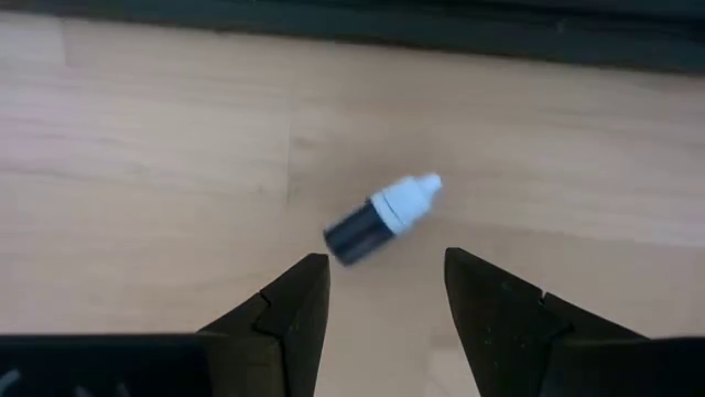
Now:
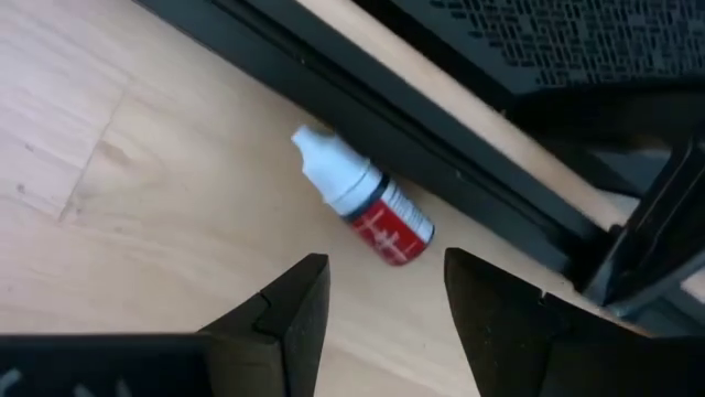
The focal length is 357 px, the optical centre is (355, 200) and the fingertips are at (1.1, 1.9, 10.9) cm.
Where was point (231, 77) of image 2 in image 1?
[361, 54]
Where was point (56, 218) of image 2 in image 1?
[285, 201]
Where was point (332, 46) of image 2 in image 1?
out of view
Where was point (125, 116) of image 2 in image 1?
[300, 114]
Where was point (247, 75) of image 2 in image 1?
[371, 46]
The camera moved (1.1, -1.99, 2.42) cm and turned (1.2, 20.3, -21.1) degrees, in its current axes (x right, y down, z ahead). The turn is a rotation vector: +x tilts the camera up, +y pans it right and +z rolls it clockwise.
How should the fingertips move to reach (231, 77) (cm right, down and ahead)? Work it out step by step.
In image 1: (361, 54)
Lens distortion: small
With the camera's turn undone = (361, 54) rotated by (-1.2, -20.3, 21.1) degrees = (287, 47)
Parallax in x = 287 - 231 = 56 px
Pixels from centre = 287 - 355 = -68 px
Depth = (focal length * move right - pixels from centre * move ahead) / parallax = (357 * 1.1 - (-68) * 2.42) / 56 = (392.7 - (-164.56)) / 56 = 557.26 / 56 = 10.0 cm
Right of the camera = (x - centre x) * depth / focal length = (231 - 355) * 10.0 / 357 = -3.5 cm
Down from the camera = (y - centre y) * depth / focal length = (77 - 200) * 10.0 / 357 = -3.4 cm
From the fingertips = (right, down, depth) - fingertips = (-3.5, -3.4, 10.0) - (1.1, 1.9, 10.9) = (-4.6, -5.3, -0.9) cm
Between the fingers? no
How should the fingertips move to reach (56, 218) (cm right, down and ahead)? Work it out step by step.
In image 1: (285, 201)
Lens distortion: small
With the camera's turn undone = (285, 201) rotated by (-1.2, -20.3, 21.1) degrees = (144, 155)
Parallax in x = 144 - 56 = 88 px
Pixels from centre = 144 - 355 = -211 px
Depth = (focal length * move right - pixels from centre * move ahead) / parallax = (357 * 1.1 - (-211) * 2.42) / 88 = (392.7 - (-510.62)) / 88 = 903.32 / 88 = 10.3 cm
Right of the camera ≈ -8.8 cm
Down from the camera ≈ 0.5 cm
From the fingertips = (right, down, depth) - fingertips = (-8.8, 0.5, 10.3) - (1.1, 1.9, 10.9) = (-9.9, -1.4, -0.6) cm
Between the fingers? no
